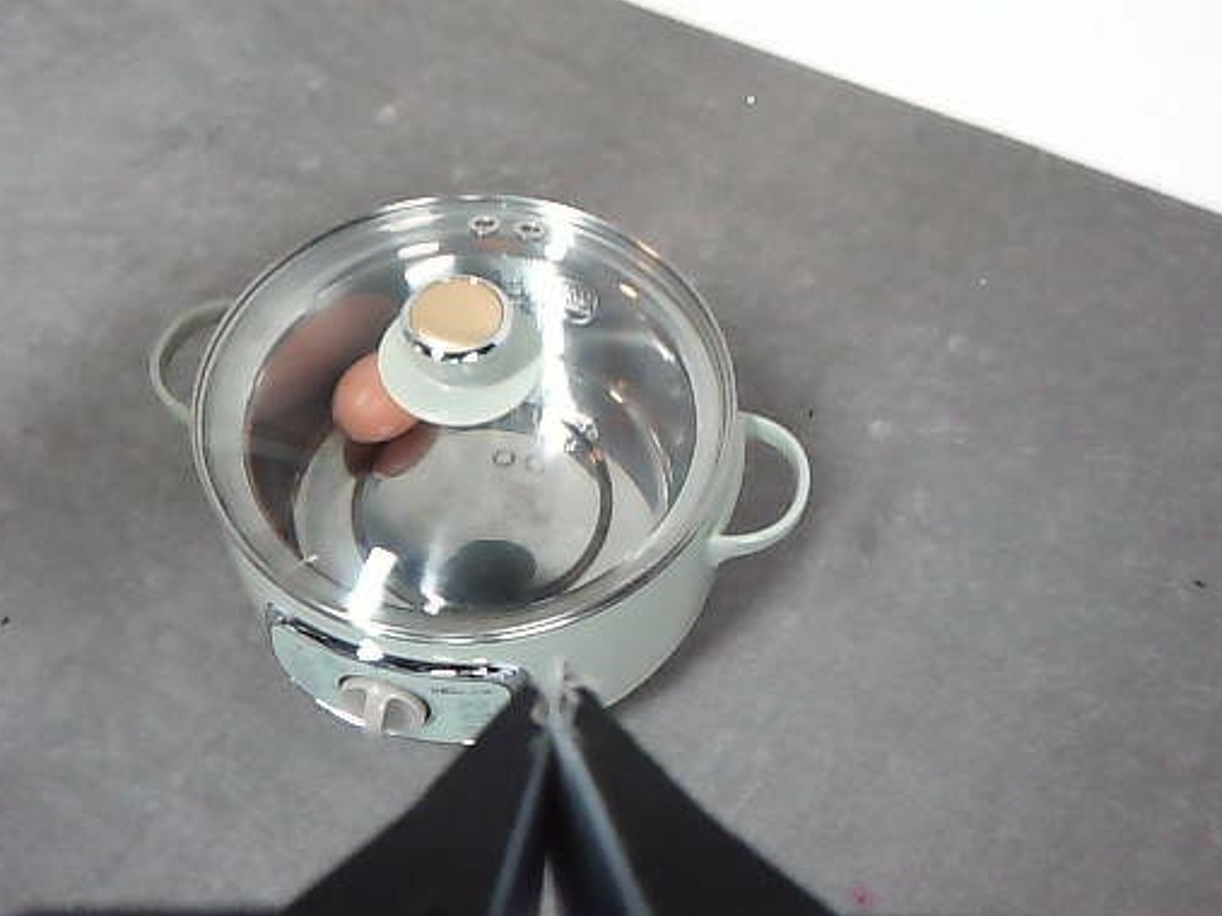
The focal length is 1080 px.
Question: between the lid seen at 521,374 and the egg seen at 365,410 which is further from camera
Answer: egg

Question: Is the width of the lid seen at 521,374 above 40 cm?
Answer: no

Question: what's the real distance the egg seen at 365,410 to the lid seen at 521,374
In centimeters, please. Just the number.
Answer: 13.1

